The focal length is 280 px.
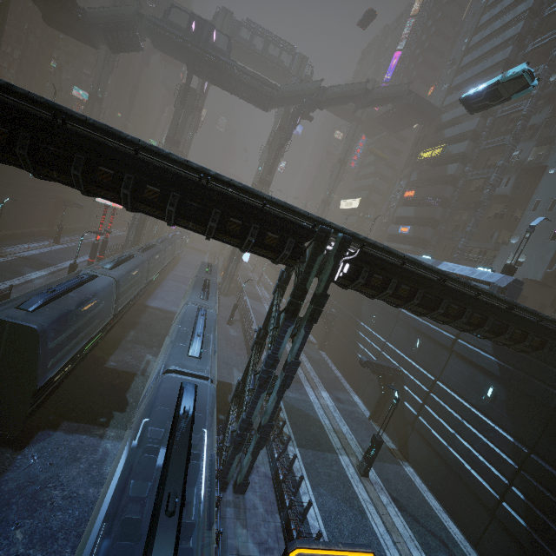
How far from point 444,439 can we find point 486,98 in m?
22.4

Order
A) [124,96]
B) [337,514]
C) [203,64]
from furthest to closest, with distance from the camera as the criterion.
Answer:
[124,96], [203,64], [337,514]

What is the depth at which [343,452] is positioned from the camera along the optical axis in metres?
17.6

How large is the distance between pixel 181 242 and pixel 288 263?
45.3 meters

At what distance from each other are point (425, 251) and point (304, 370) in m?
25.0

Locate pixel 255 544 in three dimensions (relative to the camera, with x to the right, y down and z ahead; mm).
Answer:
(-842, 10124, 10570)

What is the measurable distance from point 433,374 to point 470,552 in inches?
361

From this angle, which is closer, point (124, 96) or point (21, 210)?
point (21, 210)

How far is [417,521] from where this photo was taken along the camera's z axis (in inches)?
571

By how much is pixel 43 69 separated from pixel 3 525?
86727 millimetres

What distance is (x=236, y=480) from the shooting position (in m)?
12.3

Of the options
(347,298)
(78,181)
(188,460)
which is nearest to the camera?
(188,460)

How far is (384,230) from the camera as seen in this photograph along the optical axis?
50250 mm

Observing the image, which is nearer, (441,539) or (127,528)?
(127,528)

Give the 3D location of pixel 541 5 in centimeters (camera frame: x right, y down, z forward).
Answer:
(3248, -3355, 3425)

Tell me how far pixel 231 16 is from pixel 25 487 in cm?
6788

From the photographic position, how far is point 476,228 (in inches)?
1299

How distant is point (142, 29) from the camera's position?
34500 millimetres

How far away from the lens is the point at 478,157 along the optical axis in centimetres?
3603

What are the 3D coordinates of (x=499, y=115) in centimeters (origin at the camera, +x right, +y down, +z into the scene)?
(2741, -2009, 3447)

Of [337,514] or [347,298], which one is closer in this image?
[337,514]

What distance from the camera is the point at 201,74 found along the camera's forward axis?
127ft

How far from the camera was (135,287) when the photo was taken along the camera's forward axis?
24469 millimetres
